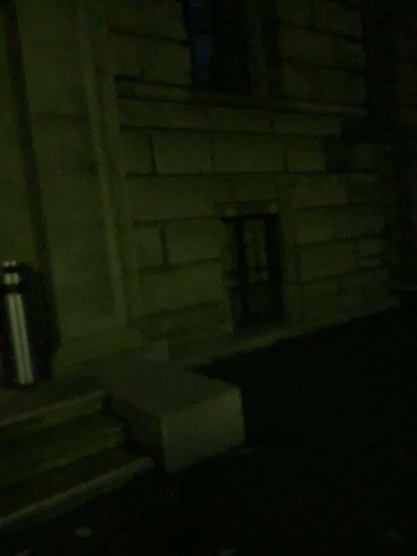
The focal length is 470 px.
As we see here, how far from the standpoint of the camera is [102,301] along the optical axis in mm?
4598

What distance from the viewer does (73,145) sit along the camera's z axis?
4340 mm

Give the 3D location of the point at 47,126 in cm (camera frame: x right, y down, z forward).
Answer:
(-143, -130, 422)

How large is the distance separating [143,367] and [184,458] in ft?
3.54

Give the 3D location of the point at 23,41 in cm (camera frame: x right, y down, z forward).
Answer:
(-161, -202, 414)

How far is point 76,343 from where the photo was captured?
4324 millimetres

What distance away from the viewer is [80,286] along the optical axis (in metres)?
4.38

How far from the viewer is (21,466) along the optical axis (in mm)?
2957

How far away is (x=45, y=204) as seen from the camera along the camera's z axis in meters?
4.21

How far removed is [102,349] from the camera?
14.8ft

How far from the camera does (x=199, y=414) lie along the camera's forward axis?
10.5 ft

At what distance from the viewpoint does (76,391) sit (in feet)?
12.0

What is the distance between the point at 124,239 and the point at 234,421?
7.86 feet

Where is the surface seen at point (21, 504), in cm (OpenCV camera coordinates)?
(-108, 134, 273)
